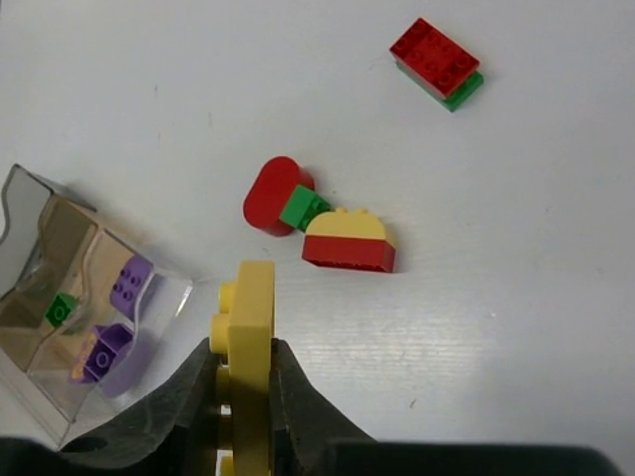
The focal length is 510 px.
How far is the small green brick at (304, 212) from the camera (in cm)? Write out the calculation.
True size: about 3.0 cm
Opposite edges: (296, 227), (315, 193)
Apparent size = sqrt((315 - 296)^2 + (227 - 193)^2) = 39 px
Depth = focal length * true size / apparent size = 510 * 3.0 / 39 = 39.2 cm
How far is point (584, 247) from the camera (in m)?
0.332
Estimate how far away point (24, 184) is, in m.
0.533
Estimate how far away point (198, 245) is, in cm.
48.6
